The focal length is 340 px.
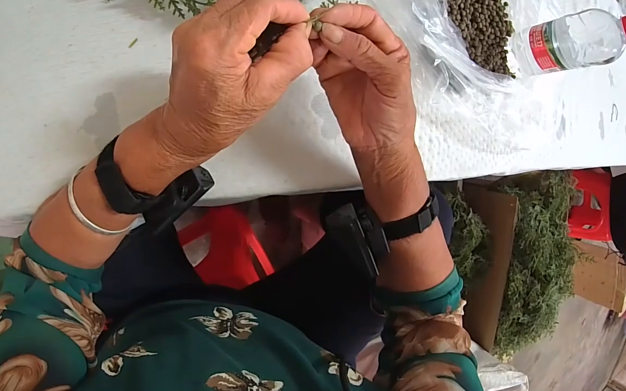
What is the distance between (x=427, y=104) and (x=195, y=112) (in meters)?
0.272

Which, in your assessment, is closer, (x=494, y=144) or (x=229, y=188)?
(x=229, y=188)

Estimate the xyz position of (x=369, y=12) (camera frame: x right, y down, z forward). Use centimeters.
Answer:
(4.5, -13.0, 21.3)

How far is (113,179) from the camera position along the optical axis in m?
0.200

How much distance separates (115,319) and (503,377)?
807mm

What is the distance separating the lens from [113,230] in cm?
23.0

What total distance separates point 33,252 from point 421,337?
1.234 ft

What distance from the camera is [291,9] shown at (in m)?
0.170

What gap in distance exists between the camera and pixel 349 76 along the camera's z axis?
252mm

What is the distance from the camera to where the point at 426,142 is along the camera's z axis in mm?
361

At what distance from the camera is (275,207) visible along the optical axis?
1.042m

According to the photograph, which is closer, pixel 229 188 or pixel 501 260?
pixel 229 188

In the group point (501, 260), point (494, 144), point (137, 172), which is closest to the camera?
point (137, 172)

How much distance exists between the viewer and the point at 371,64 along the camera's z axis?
0.208m

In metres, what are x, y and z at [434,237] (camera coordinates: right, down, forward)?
(0.118, 0.039, 0.308)

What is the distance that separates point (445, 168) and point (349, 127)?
17.4 cm

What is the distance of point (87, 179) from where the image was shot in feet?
0.686

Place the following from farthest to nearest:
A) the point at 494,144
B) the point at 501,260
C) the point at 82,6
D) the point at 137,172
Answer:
the point at 501,260, the point at 494,144, the point at 82,6, the point at 137,172

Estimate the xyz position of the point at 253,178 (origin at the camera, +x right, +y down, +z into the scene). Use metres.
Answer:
(-0.055, -0.016, 0.312)

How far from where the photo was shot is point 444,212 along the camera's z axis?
400 mm

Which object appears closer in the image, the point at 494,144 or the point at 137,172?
the point at 137,172

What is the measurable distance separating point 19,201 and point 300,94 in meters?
0.311

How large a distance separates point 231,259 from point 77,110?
18.69 inches
